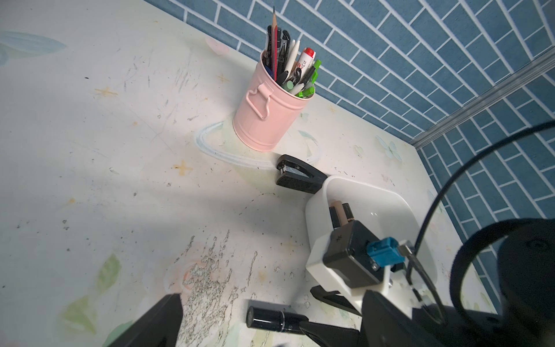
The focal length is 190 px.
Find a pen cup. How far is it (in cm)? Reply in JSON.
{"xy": [268, 110], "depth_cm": 27.9}
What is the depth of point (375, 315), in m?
0.081
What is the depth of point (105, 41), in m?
0.295
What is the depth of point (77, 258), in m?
0.177
